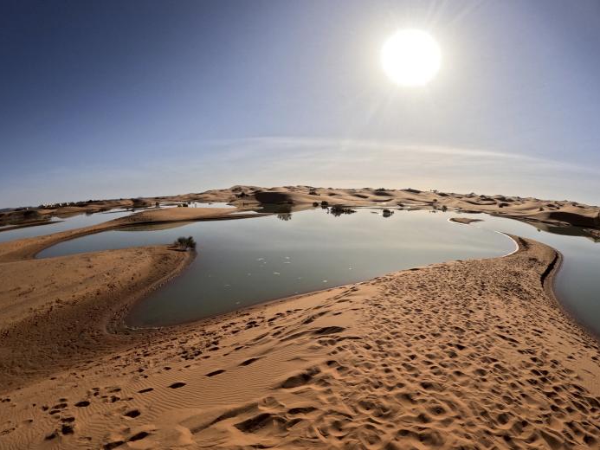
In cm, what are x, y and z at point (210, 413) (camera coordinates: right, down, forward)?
(-159, 338, 499)

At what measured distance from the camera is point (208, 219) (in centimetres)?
3860

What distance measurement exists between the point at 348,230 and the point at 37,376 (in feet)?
81.3

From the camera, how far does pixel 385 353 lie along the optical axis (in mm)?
6526

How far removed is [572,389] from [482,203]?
86064mm

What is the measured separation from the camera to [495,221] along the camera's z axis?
140 feet

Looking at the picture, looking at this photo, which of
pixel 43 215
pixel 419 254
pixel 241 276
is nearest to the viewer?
pixel 241 276

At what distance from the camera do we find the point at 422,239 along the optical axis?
24.9 m

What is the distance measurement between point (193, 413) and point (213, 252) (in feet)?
51.8

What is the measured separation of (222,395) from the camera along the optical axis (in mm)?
5533

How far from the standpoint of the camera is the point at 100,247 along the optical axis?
21980 millimetres

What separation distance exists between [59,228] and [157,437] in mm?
40472

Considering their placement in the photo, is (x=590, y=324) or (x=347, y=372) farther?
(x=590, y=324)

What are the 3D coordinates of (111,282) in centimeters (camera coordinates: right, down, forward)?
(-921, 284, 1371)

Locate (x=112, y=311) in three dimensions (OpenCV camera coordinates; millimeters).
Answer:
(-7450, 3441, 11142)

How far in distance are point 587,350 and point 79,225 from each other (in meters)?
46.3

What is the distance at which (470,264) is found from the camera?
15617 millimetres

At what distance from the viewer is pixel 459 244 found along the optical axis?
22.9 metres

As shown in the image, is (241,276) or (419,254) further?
(419,254)

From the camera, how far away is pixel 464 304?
32.7ft

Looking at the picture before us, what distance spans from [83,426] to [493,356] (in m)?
8.71

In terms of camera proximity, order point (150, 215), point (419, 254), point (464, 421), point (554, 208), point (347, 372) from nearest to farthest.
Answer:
point (464, 421), point (347, 372), point (419, 254), point (150, 215), point (554, 208)

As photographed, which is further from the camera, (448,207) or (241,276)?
(448,207)
